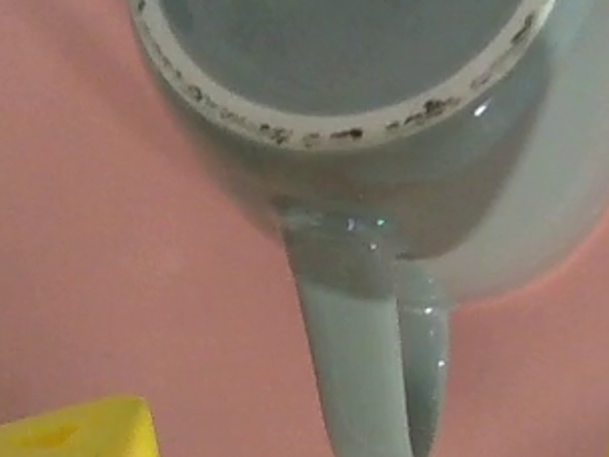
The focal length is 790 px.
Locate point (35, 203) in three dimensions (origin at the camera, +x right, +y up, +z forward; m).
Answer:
(-0.071, 0.007, 0.214)

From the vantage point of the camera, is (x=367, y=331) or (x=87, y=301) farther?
(x=87, y=301)

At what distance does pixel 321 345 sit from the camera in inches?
4.06

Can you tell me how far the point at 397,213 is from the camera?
0.093m

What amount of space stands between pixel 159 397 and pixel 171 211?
46mm

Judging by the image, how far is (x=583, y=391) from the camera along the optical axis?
0.550ft

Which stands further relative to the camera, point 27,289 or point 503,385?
point 27,289

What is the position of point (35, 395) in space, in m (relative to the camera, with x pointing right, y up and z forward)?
(-0.068, -0.042, 0.207)

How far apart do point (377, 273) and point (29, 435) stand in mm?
42

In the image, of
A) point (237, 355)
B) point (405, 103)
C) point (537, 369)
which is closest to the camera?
point (405, 103)

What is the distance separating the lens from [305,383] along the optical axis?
7.34 inches

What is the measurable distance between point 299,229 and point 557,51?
3.6cm

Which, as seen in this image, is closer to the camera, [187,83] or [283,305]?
[187,83]

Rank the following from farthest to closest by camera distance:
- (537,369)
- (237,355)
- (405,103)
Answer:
1. (237,355)
2. (537,369)
3. (405,103)

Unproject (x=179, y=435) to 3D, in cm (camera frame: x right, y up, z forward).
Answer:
(-3.0, -5.0, 19.4)

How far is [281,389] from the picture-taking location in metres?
0.188

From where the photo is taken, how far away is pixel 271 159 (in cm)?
8.7

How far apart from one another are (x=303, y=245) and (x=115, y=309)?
120 mm

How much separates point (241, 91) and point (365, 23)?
16 mm

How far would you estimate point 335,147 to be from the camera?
3.29 inches

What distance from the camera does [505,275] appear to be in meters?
0.170

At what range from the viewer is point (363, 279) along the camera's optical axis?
96mm
